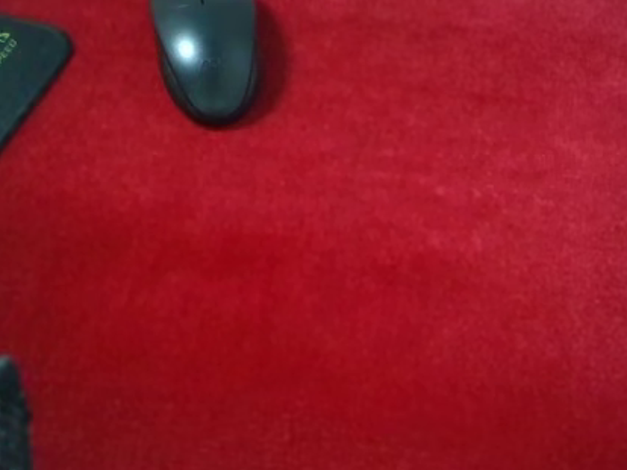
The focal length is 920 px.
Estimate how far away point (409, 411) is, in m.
0.383
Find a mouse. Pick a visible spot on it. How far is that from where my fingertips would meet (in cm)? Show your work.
Where the fingertips would meet: at (370, 409), depth ~ 12.0 cm
Mouse: at (208, 46), depth ~ 47.5 cm
Ahead = object depth - fingertip depth = 47.5 - 12.0 = 35.5 cm
Right of the fingertips ~ -7.6 cm
Down from the fingertips ~ -9.8 cm
Distance = sqrt(ahead**2 + right**2 + down**2) = sqrt(35.5**2 + (-7.6)**2 + (-9.8)**2) = 37.6 cm
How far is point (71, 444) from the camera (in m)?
0.373
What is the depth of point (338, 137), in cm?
48.2
